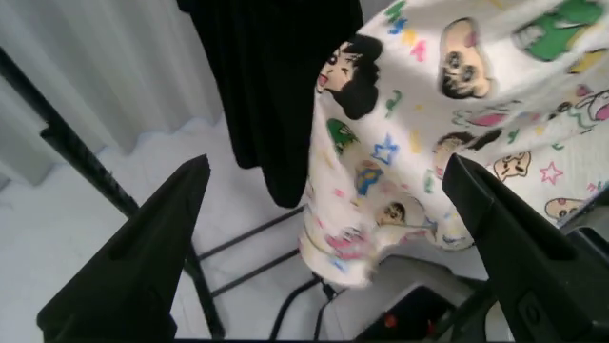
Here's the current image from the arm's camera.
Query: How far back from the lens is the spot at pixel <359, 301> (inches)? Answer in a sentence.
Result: The distance between the lens and the spot at pixel <359, 301> is 30.9 inches.
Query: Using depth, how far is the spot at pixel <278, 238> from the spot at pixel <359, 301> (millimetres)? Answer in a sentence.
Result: The segment joining the spot at pixel <278, 238> and the spot at pixel <359, 301> has a length of 437 millimetres.
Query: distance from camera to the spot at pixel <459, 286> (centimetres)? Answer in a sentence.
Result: In this image, the depth of the spot at pixel <459, 286> is roughly 81.8 centimetres.
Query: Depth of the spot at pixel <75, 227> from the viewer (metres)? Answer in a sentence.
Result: Along the camera's viewing axis, the spot at pixel <75, 227> is 1.160 metres out.
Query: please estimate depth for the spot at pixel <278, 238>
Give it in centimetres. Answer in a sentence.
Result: The spot at pixel <278, 238> sits 114.4 centimetres from the camera.
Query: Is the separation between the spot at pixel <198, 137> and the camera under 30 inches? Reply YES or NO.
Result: NO
